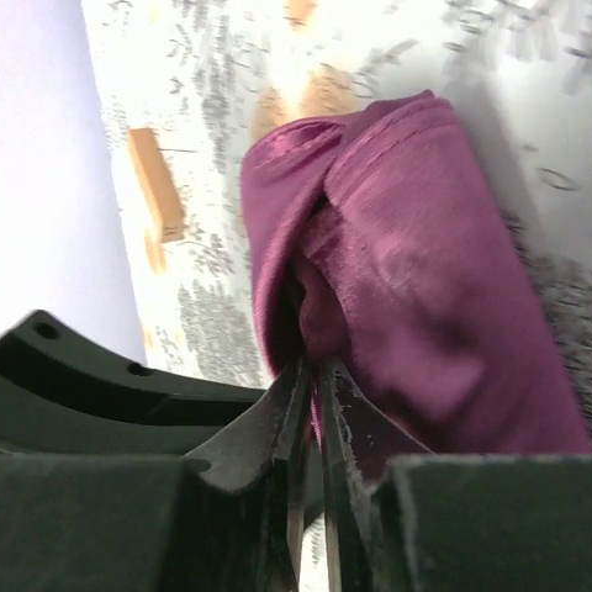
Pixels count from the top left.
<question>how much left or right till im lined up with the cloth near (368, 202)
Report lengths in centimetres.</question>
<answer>Right 1.2 centimetres</answer>
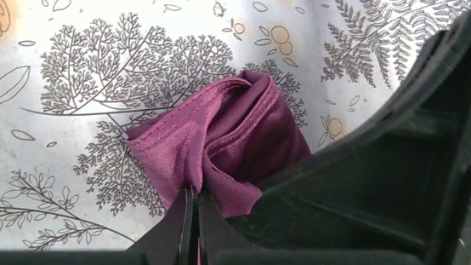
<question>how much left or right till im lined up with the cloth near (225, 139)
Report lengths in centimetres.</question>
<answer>Right 1.2 centimetres</answer>
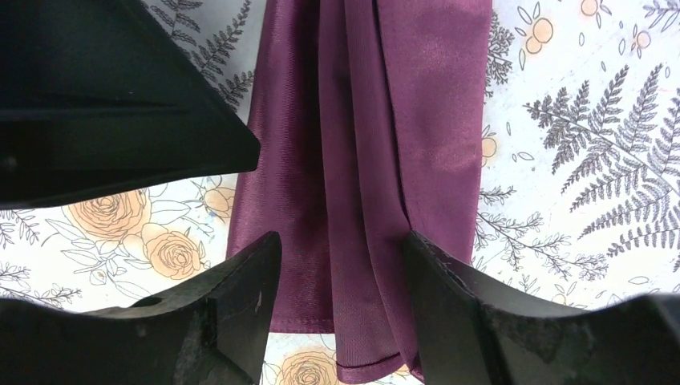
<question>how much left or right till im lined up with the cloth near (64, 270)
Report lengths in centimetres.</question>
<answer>Left 14.3 centimetres</answer>
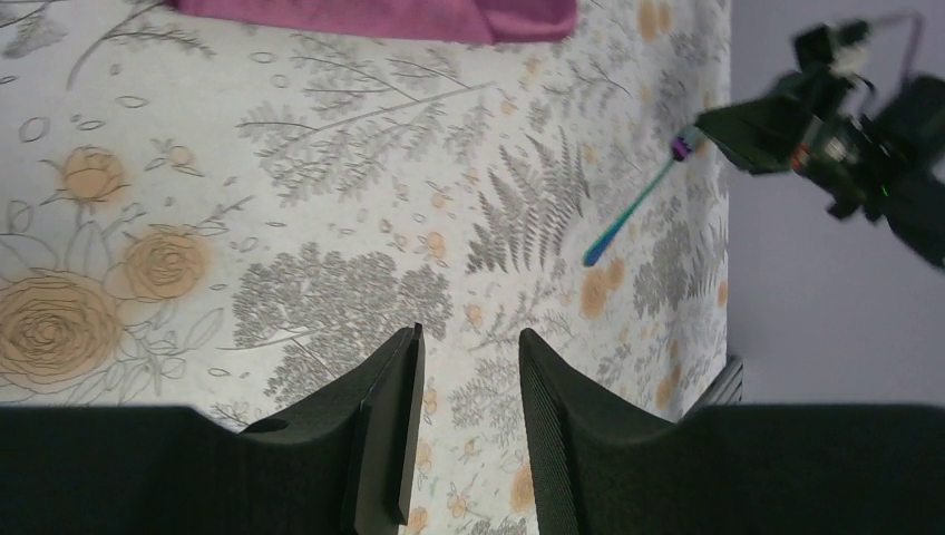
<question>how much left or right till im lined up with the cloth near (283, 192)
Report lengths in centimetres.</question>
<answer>Left 8.5 centimetres</answer>
